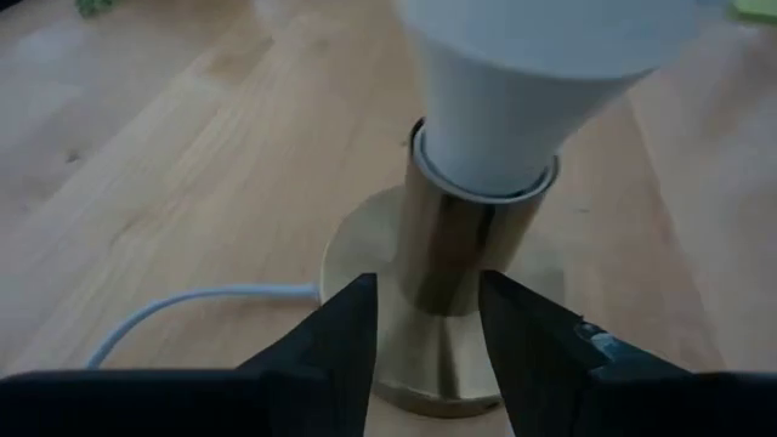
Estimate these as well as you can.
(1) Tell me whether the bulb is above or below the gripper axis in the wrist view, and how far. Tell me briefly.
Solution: Roughly 5.8 cm up.
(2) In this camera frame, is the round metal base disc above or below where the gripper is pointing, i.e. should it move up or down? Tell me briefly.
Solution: Should be down.
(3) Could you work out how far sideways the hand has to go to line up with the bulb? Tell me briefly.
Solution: 1.0 cm to the right, roughly.
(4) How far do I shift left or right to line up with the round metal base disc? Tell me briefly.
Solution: 0.4 cm to the right, more or less.
